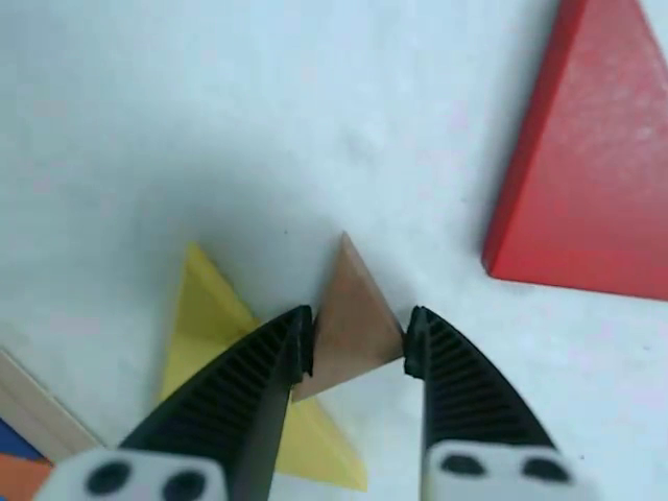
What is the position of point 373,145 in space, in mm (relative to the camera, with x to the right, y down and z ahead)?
(9, -20, 96)

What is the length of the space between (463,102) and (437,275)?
0.132 feet

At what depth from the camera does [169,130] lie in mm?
96

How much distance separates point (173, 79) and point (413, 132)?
0.047m

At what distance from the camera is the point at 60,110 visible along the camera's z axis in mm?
95

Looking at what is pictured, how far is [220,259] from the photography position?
0.113 m

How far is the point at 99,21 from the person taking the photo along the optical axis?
0.086m

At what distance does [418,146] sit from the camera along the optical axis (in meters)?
0.095

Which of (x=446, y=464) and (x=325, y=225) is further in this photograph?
(x=325, y=225)

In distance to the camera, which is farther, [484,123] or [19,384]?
[19,384]

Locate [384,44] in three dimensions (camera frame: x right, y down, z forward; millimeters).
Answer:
(10, -36, 86)

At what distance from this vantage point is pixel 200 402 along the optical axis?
0.092m

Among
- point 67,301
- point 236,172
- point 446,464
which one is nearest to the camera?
point 446,464

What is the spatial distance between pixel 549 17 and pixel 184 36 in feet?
0.212

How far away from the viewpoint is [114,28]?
0.284 feet

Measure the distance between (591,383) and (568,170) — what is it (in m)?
0.067

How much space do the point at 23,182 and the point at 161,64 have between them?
44 mm

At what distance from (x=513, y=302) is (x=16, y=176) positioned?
0.117 meters

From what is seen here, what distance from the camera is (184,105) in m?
0.093

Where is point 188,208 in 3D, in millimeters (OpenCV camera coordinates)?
(-31, -8, 106)

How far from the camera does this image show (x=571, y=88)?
0.277ft

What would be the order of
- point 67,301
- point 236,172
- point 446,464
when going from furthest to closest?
point 67,301, point 236,172, point 446,464
